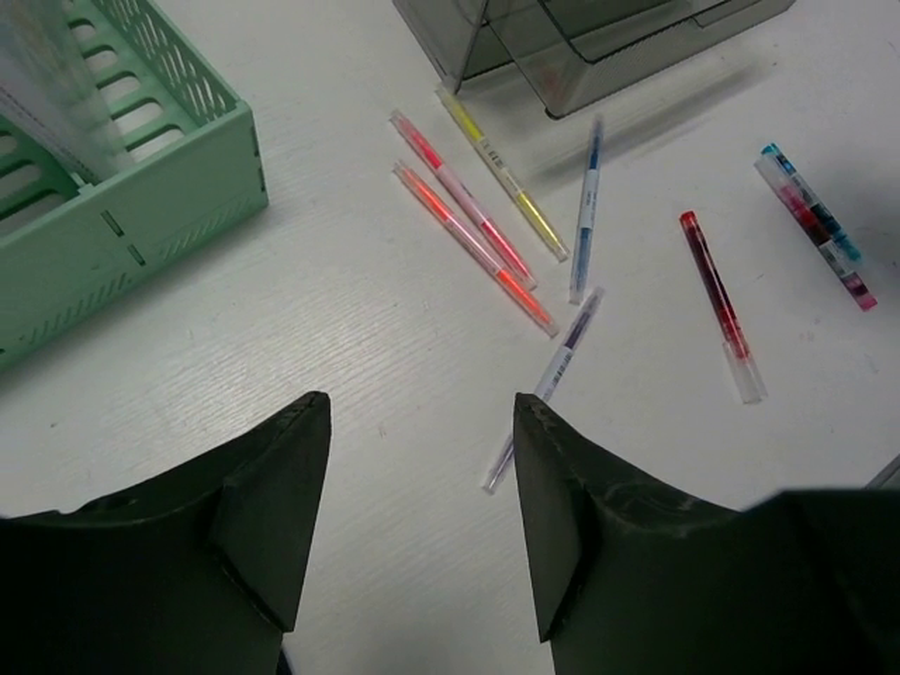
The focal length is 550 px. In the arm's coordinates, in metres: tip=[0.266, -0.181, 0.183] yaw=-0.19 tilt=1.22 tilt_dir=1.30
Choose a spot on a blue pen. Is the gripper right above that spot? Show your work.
Blue pen: at (592, 175)
Spot straight below the gripper: (363, 469)
Error right in the image ≈ 0.153 m
Error up in the image ≈ 0.210 m
Image right, in the arm's axes = (cos(yaw), sin(yaw)) = (cos(-0.19), sin(-0.19)) = (0.982, -0.189)
Image up, in the arm's axes = (-sin(yaw), cos(yaw)) = (0.189, 0.982)
Move = error right × image right + error up × image up = 0.153 × (0.982, -0.189) + 0.210 × (0.189, 0.982) = (0.190, 0.177) m
New position = tip + move = (0.266, -0.181) + (0.190, 0.177) = (0.456, -0.004) m
Length of the move = √(0.190² + 0.177²) = 0.260 m
Lined up (within 0.02 m)? 0.260 ≥ 0.02, so no
